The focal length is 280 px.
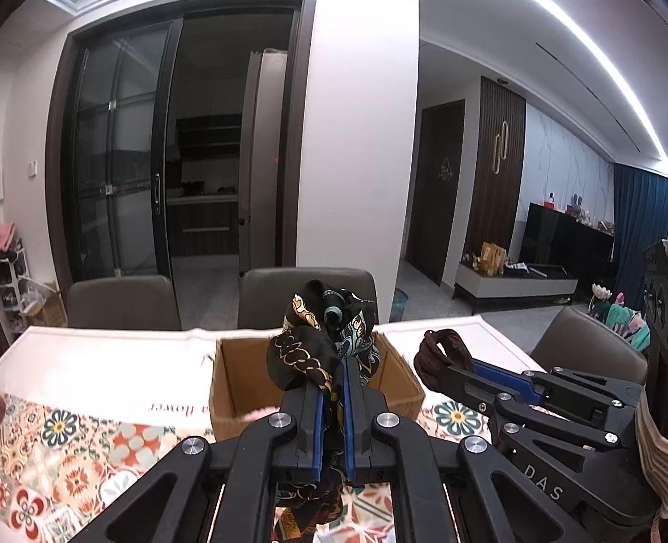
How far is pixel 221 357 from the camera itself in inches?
13.66

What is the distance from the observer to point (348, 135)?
131.2cm

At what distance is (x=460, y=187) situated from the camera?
261.9cm

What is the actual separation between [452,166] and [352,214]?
6.401 ft

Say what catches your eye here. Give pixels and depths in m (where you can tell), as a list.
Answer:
- open cardboard box (244,381): 0.380 m
- black patterned scarf (322,335): 0.121 m
- cord (442,354)

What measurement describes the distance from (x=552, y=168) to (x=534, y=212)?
75.2cm

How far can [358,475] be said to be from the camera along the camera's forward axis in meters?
0.060

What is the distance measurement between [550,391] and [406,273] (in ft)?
10.817

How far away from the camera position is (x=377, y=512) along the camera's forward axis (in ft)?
0.849

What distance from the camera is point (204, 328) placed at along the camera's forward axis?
6.229ft

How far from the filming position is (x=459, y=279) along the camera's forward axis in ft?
8.559

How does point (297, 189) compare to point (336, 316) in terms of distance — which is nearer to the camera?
point (336, 316)

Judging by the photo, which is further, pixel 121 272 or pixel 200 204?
pixel 200 204

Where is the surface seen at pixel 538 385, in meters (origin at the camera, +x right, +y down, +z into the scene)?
(0.117, 0.062, 0.121)

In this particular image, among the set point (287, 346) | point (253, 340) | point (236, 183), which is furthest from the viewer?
point (236, 183)

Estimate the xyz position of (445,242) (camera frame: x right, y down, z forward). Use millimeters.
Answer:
(1217, -326, 2931)

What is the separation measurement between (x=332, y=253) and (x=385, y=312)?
51.5 centimetres

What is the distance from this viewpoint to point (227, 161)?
3198 mm
